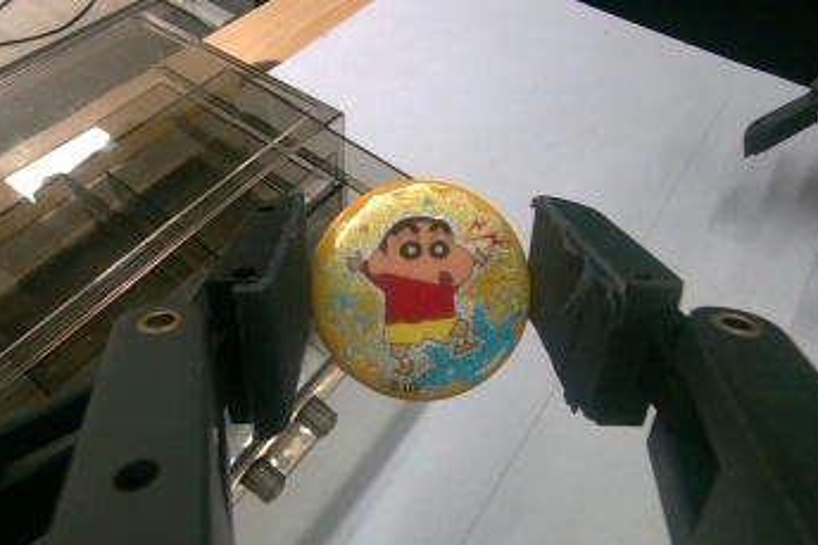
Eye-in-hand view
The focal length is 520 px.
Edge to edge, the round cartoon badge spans 1.5 inches.
